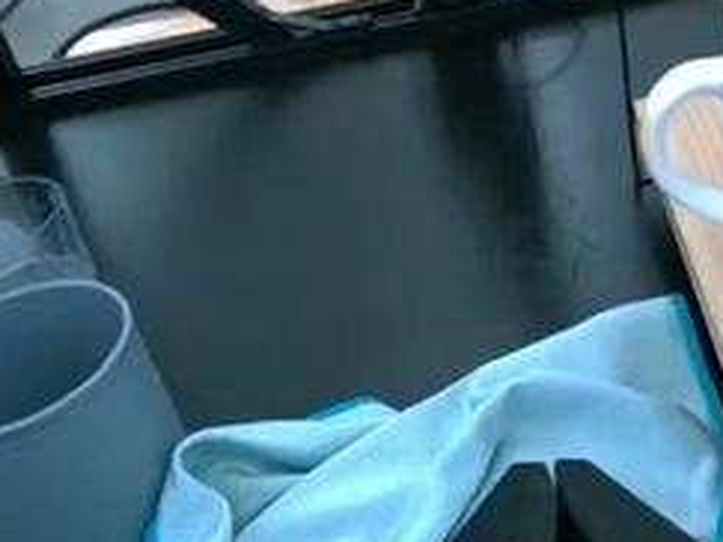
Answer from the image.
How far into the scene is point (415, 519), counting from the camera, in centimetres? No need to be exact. I'd say 31 cm.
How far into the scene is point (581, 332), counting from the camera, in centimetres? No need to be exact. I'd say 38 cm.
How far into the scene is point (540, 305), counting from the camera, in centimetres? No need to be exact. I'd say 44 cm.
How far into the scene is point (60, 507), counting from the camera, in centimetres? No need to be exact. I'd say 33 cm.
